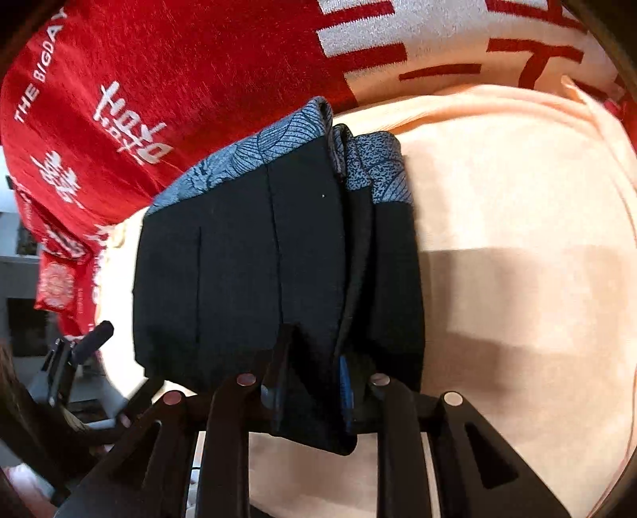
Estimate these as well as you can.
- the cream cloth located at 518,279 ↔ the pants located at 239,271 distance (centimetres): 19
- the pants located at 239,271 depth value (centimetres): 14
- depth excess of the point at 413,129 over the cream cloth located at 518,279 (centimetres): 4
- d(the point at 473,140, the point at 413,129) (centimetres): 5
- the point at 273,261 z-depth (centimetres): 13
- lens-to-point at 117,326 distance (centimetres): 46
